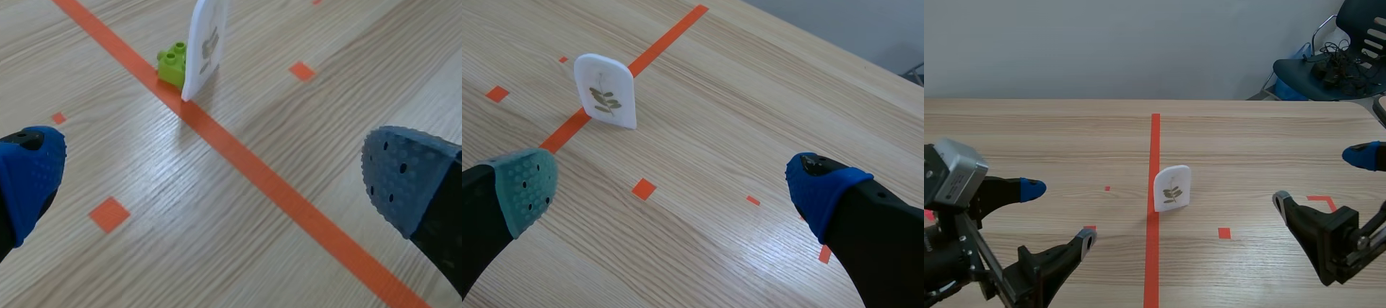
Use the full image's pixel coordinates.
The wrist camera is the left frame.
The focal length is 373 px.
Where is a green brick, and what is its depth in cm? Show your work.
Pixel: (172, 65)
Opposite edges: (170, 83), (172, 45)
Apparent span = sqrt((172 - 170)**2 + (83 - 45)**2) = 38 px
Actual span ~ 3.4 cm
Depth = focal length * actual span / apparent span = 373 * 3.4 / 38 = 33.4 cm
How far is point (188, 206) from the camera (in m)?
0.252
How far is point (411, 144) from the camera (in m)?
0.089
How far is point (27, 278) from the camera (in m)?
0.217
